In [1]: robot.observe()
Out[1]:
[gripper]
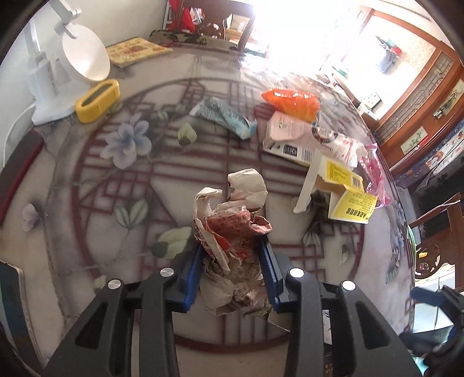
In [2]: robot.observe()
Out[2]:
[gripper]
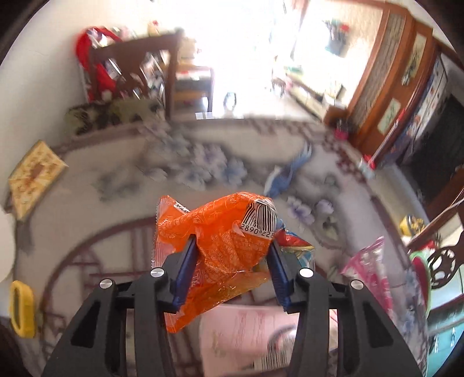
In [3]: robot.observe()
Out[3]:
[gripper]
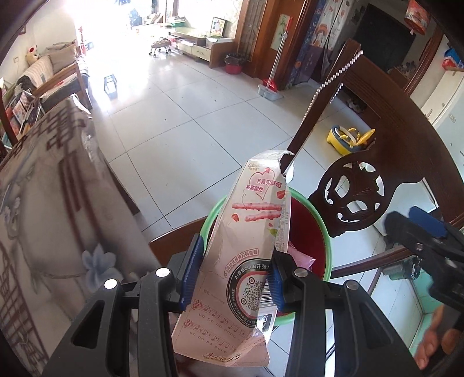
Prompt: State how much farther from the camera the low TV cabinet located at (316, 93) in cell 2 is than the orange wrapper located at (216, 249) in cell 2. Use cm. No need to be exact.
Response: 197 centimetres

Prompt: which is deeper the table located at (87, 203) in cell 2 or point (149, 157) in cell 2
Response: point (149, 157) in cell 2

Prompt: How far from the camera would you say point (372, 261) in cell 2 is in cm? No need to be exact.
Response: 17 centimetres

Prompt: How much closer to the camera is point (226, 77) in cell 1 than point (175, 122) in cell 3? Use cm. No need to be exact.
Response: 97 centimetres

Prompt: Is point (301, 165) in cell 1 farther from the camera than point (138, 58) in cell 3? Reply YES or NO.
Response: NO

